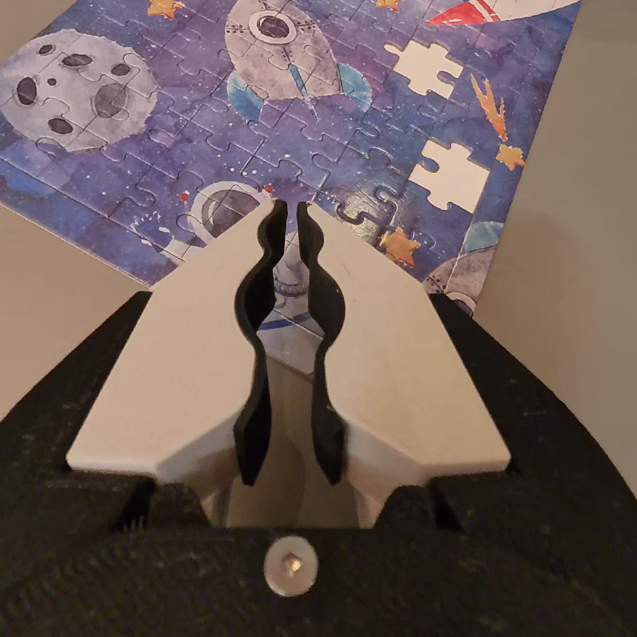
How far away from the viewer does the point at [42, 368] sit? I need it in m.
Close to 0.146 m.
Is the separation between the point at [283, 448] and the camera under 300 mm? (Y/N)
Y
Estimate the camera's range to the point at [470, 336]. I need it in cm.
Roughly 8.8 cm.
